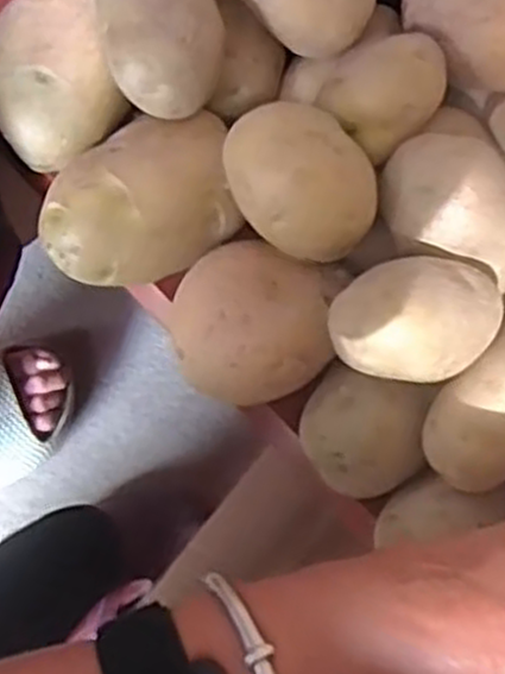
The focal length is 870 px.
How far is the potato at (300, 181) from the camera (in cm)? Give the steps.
Opposite edges: (300, 102), (300, 259)
True span ~ 5.7 cm
Span in the image = 259 - 102 = 157 px
Distance = focal length * true span / span in the image = 870 * 5.7 / 157 = 31.6 cm
